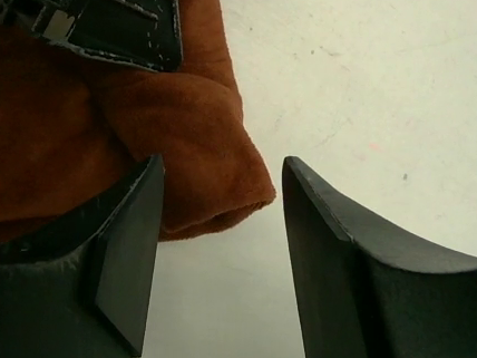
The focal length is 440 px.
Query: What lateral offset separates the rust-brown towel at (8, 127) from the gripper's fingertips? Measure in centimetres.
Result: 10.0 centimetres left
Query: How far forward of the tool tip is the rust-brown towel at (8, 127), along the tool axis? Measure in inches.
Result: 1.7 inches
